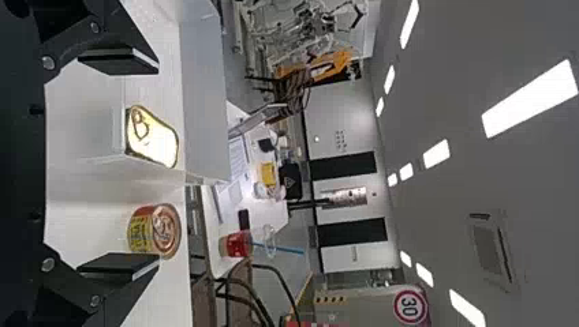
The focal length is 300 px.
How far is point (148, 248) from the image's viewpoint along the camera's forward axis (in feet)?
1.214

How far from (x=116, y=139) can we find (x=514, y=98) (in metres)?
3.246

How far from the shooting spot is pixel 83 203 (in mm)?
318

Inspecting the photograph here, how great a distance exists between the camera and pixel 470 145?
3.590 m

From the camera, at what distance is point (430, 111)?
183.55 inches

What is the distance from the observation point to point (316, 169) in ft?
29.420

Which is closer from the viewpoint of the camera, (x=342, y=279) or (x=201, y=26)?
(x=201, y=26)

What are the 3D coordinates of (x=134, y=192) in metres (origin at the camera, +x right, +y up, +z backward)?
(-0.214, -0.041, -0.397)

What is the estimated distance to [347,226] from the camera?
29.301 feet

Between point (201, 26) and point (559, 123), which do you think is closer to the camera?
point (201, 26)

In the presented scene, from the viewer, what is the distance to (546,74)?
88.15 inches

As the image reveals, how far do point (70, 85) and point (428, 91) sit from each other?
200.55 inches

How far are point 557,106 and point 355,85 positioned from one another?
6.584 m

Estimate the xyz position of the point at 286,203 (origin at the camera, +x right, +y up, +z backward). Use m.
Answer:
(-0.050, -0.276, -1.977)

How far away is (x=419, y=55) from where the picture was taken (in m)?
4.798

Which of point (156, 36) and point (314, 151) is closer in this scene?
point (156, 36)

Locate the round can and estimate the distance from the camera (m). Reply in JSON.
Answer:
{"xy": [153, 230], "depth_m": 0.375}

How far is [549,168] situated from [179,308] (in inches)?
116.04
